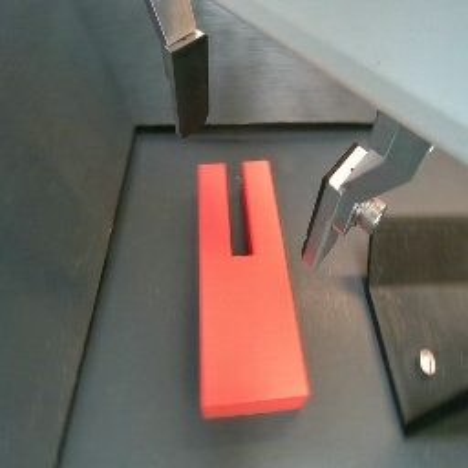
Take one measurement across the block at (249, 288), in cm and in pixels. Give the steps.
Actual span ≈ 6.1 cm
Edge pixels: (200, 292), (289, 285)
Span in pixels = √((289 − 200)² + (292 − 285)²) = 89 px
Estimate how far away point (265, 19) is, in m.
0.078
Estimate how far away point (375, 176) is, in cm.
9.7
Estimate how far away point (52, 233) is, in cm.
19.8
